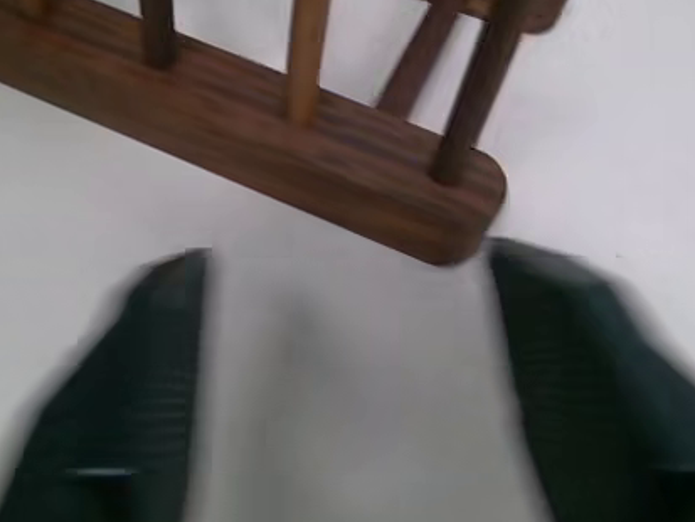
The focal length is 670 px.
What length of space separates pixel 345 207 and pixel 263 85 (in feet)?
0.118

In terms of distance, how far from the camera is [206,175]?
0.166m

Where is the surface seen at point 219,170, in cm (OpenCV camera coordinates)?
(-3.2, -2.3, 16.4)

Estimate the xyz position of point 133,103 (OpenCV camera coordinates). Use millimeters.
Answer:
(-52, -39, 158)

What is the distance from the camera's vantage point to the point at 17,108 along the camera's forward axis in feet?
0.552

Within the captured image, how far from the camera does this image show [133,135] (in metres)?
0.167

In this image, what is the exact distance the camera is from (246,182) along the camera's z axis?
16.4cm

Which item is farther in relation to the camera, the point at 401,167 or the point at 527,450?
the point at 401,167

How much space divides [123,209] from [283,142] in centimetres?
4.2

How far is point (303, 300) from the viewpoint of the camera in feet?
0.488

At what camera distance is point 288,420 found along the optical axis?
0.127 m

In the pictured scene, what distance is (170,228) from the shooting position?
155 mm

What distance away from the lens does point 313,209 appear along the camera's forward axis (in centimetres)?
16.2

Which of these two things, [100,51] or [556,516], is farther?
[100,51]

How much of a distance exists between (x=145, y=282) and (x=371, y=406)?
58mm

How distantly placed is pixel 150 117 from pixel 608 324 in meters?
0.120

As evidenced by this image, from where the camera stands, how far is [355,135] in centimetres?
15.4

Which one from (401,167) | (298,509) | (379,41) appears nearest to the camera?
(298,509)

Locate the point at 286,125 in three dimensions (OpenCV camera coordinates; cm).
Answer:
(-1.4, -3.2, 15.3)

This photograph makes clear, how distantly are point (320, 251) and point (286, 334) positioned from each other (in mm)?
25

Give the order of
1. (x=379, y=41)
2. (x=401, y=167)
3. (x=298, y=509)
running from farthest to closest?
1. (x=379, y=41)
2. (x=401, y=167)
3. (x=298, y=509)

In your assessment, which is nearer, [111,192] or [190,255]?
[190,255]
